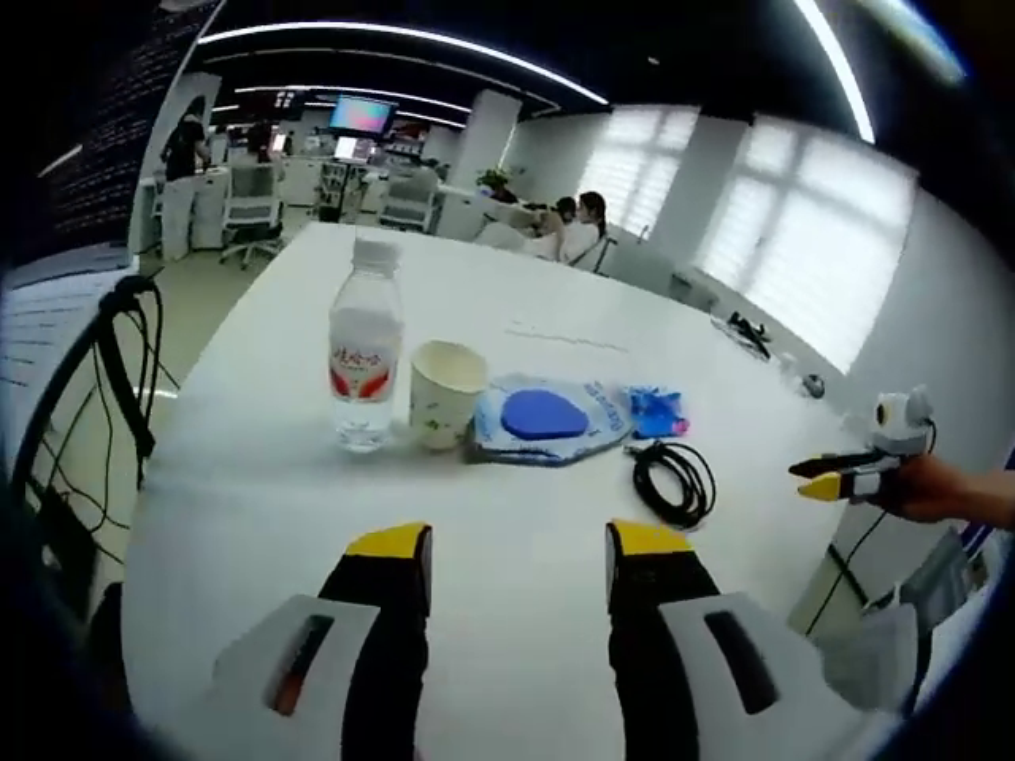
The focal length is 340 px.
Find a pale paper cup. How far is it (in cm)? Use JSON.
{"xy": [446, 390], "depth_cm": 25.1}
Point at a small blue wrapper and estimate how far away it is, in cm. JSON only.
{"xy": [654, 411], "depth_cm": 47.5}
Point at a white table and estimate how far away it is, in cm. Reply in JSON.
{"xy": [286, 476], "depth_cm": 21.6}
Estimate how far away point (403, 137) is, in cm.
512.6
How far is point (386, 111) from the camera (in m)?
2.205
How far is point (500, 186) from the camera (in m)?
3.340
